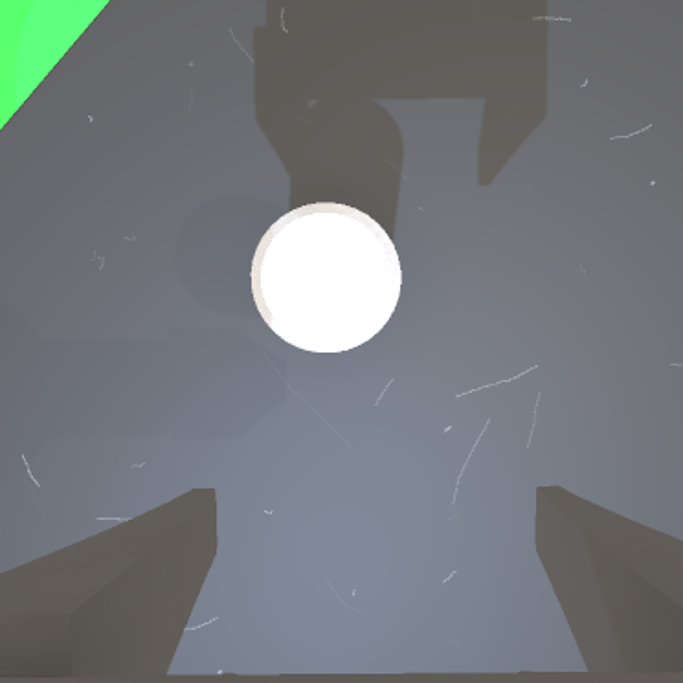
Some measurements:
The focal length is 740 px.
camera distance: the can located at (325, 278) less than the surface at (70, 179)?
A: No B: Yes
B
What's the camera's distance to the surface at (447, 639)?
A: 40.6 cm B: 60.4 cm
A
Work out how far the surface at (437, 630) is from the camera's viewpoint.
A: 40.6 cm B: 76.9 cm
A
Distance of the surface at (658, 201) from the lens?
A: 38.3 cm B: 73.8 cm
A
dist the can located at (325, 278) to the surface at (492, 476)?
A: 9.9 cm B: 19.0 cm C: 36.5 cm
B
Distance from camera to the surface at (492, 476): does it exceed 20 cm?
A: Yes B: No
A
